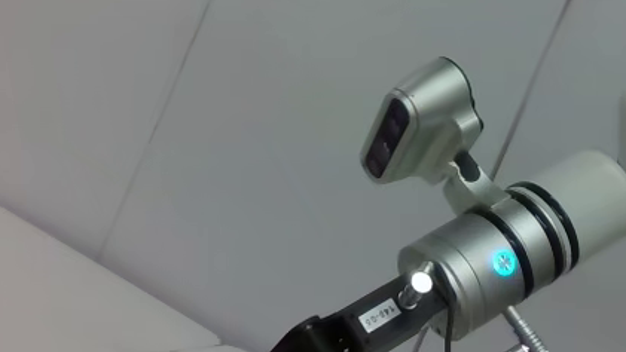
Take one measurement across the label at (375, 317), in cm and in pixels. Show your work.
Real size ≈ 2.2 cm
Edge pixels: (363, 325), (396, 304)
Size in the image = √((396 - 363)² + (325 - 304)²) = 39 px
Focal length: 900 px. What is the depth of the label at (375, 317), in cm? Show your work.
Distance from the camera = focal length · real size / size in the image = 900 · 2.2 / 39 = 50.8 cm
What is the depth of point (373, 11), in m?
0.93
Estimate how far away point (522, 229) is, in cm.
53.4
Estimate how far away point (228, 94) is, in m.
0.98
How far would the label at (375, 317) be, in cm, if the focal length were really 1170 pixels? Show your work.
Distance from the camera = focal length · real size / size in the image = 1170 · 2.2 / 39 = 66.0 cm
